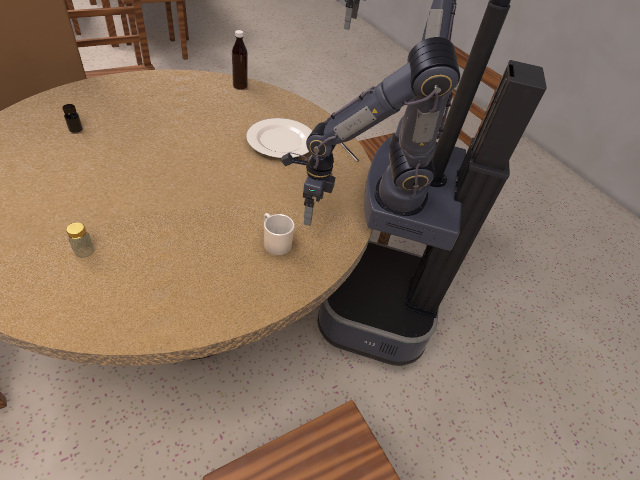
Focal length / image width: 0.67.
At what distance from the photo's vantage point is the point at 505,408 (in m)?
1.80

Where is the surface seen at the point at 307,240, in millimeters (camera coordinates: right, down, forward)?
(-37, 2, 1305)

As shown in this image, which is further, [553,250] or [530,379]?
[553,250]

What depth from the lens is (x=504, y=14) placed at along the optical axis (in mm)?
1041

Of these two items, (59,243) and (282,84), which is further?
(282,84)

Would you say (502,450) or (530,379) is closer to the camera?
(502,450)

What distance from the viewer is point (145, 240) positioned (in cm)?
123.3

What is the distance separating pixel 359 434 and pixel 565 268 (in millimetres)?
1794

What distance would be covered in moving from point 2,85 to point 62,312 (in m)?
1.23

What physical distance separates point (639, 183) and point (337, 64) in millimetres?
2460

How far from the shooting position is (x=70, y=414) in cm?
159.1

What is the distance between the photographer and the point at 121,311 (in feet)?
3.50

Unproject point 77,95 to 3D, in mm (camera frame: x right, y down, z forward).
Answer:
(-944, -563, 1698)

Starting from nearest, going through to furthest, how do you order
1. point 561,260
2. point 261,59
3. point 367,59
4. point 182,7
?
point 561,260, point 182,7, point 261,59, point 367,59

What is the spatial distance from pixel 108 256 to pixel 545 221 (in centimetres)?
246.0

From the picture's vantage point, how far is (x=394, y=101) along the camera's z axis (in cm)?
90.3

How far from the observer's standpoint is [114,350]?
1.00 metres

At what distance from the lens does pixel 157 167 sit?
1.46 metres

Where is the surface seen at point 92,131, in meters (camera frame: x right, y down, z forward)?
(-0.809, -0.386, 1.552)

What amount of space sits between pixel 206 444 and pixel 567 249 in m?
2.17

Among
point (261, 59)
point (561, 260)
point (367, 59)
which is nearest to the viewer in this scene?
point (561, 260)

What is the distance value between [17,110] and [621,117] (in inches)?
126.16

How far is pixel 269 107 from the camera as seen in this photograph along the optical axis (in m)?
1.80
